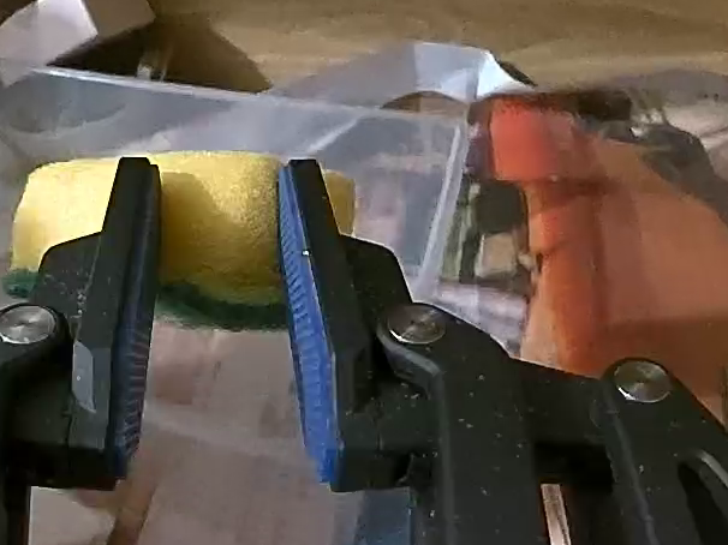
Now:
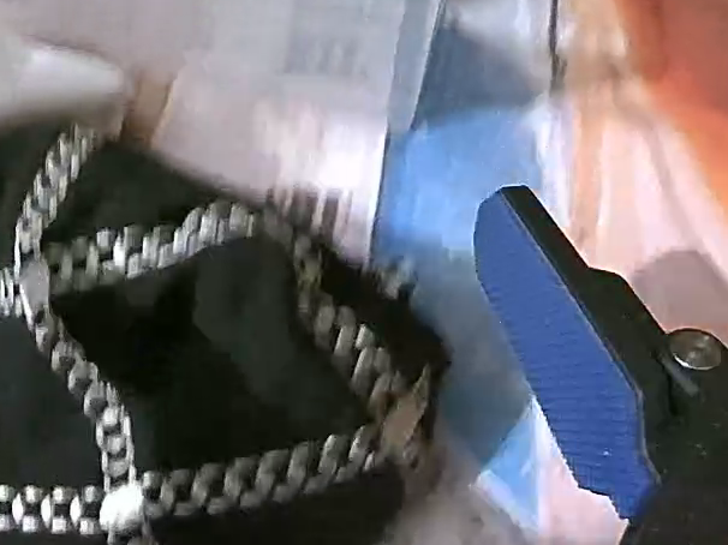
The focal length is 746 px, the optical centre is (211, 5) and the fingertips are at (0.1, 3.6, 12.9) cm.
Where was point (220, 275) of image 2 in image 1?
out of view
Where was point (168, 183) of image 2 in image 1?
out of view
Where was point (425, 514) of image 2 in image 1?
out of view
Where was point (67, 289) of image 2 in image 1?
out of view
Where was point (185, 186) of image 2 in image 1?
out of view
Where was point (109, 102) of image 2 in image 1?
[91, 541]
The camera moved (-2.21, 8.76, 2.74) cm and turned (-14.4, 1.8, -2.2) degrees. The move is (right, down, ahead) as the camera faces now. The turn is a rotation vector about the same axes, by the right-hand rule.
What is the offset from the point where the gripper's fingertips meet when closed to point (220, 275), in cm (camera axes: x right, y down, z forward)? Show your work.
In image 1: out of view, so can't triangulate
Depth by eye ≈ 11.2 cm
Right of the camera ≈ 0.2 cm
Down from the camera ≈ 4.3 cm
From the fingertips = (right, down, depth) − fingertips = (0.2, 4.3, 11.2) − (0.1, 3.6, 12.9) = (0.1, 0.7, -1.7) cm
Between the fingers? yes
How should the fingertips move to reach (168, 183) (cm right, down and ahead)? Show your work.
In image 1: out of view, so can't triangulate
Depth by eye ≈ 13.4 cm
Right of the camera = (x − centre x) × depth / focal length = (168 − 211) × 13.4 / 746 = -0.8 cm
Down from the camera = (y − centre y) × depth / focal length = (183 − 5) × 13.4 / 746 = 3.2 cm
From the fingertips = (right, down, depth) − fingertips = (-0.8, 3.2, 13.4) − (0.1, 3.6, 12.9) = (-0.9, -0.4, 0.5) cm
Between the fingers? maybe
